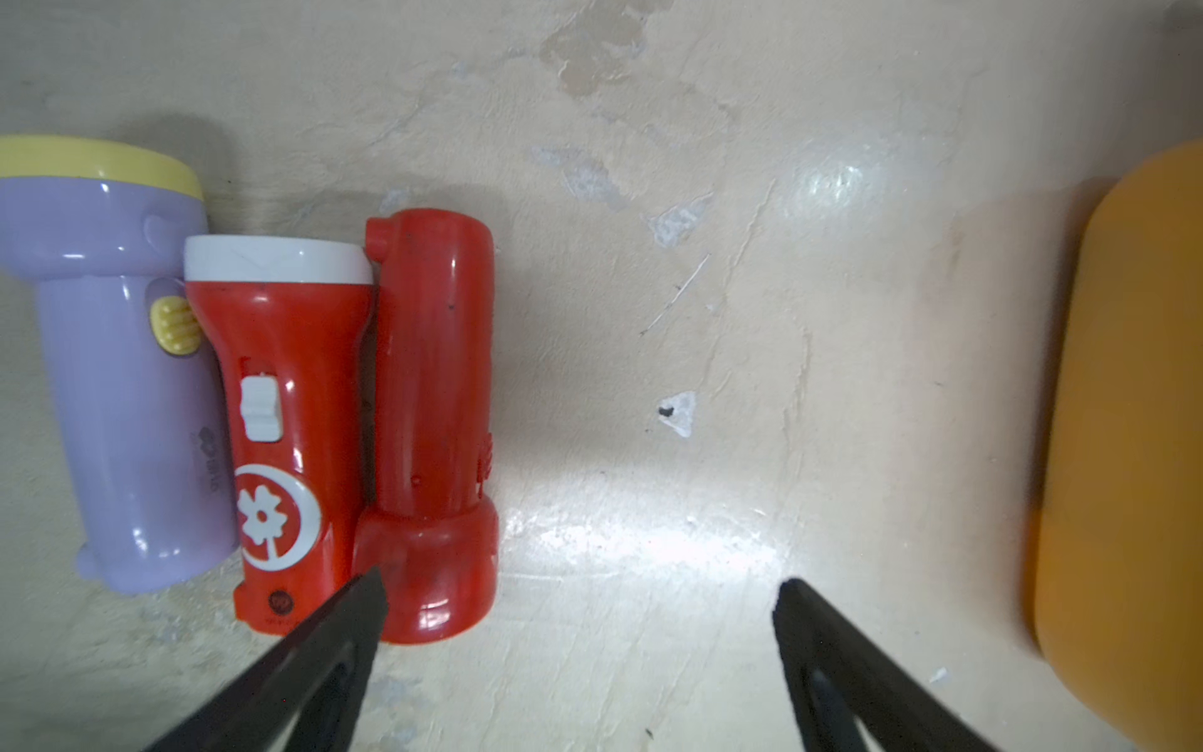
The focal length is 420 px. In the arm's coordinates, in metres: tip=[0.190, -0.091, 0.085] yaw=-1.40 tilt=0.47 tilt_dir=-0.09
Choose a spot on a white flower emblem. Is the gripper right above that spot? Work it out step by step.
White flower emblem: pixel (263, 517)
Spot straight below the gripper: (561, 498)
Error right in the image ≈ -0.090 m
Error up in the image ≈ 0.009 m (as if seen from straight overhead; perspective puts the point's pixel below the landing spot)
Image right, in the arm's axes = (cos(yaw), sin(yaw)) = (cos(-1.40), sin(-1.40)) = (0.170, -0.985)
Image up, in the arm's axes = (-sin(yaw), cos(yaw)) = (0.985, 0.170)
Move = error right · image right + error up · image up = -0.090 · (0.170, -0.985) + 0.009 · (0.985, 0.170) = (-0.006, 0.090) m
Target = tip + move = (0.190, -0.091) + (-0.006, 0.090) = (0.184, -0.001) m
Length of the move = √((-0.006)² + 0.090²) = 0.090 m
Lined up (within 0.02 m)? 0.090 ≥ 0.02, so no
